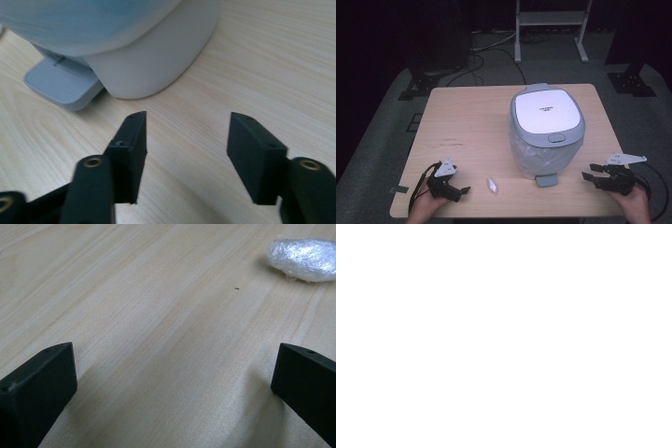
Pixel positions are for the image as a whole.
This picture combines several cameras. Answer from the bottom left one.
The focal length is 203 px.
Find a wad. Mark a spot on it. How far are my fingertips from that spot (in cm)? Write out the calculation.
Where the fingertips would meet: pixel (173, 349), depth ~ 11.4 cm
Wad: pixel (313, 260), depth ~ 11.6 cm
Ahead = object depth - fingertip depth = 11.6 - 11.4 = 0.2 cm
Right of the fingertips ~ 8.1 cm
Down from the fingertips ~ -5.1 cm
Total distance = sqrt(ahead**2 + right**2 + down**2) = sqrt(0.2**2 + 8.1**2 + (-5.1)**2) = 9.6 cm
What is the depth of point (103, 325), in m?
0.11
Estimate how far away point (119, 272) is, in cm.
13.1
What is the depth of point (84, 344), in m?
0.11
